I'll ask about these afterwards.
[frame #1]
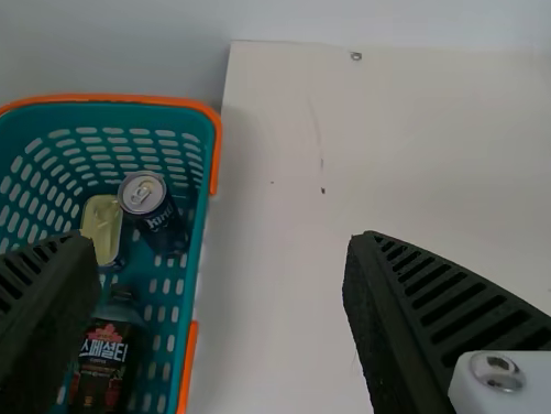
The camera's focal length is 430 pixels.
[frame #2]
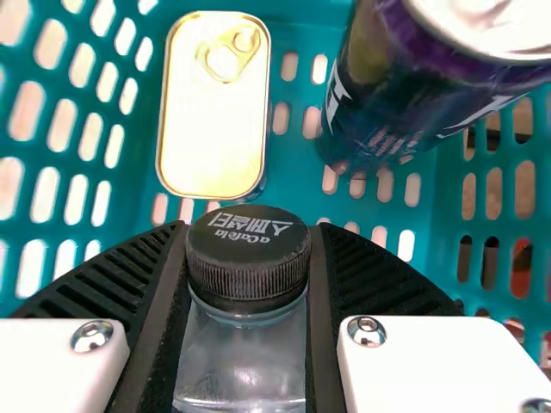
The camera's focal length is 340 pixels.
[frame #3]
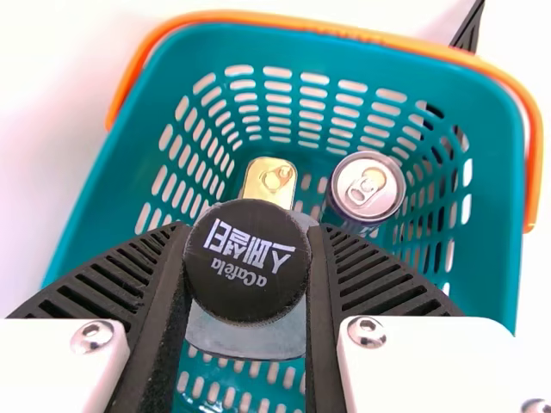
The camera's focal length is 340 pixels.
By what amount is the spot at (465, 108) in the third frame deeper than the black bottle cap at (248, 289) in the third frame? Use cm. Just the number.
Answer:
15.2
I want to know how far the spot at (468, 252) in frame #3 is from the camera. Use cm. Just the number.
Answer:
22.0
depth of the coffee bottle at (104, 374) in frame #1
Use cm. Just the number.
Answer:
46.8
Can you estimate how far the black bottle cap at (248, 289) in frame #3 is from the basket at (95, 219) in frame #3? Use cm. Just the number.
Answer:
15.5
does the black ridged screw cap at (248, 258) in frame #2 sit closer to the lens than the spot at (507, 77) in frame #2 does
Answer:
no
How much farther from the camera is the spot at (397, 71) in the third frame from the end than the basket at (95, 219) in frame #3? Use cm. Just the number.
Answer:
35.0
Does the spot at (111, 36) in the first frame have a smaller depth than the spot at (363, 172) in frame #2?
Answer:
no
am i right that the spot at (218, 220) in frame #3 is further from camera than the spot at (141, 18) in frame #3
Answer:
no
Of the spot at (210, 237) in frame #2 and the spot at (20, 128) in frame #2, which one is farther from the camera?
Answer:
spot at (20, 128) in frame #2
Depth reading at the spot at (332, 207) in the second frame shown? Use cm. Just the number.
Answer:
21.9
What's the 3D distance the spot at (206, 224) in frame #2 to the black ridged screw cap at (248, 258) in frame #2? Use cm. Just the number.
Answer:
2.4
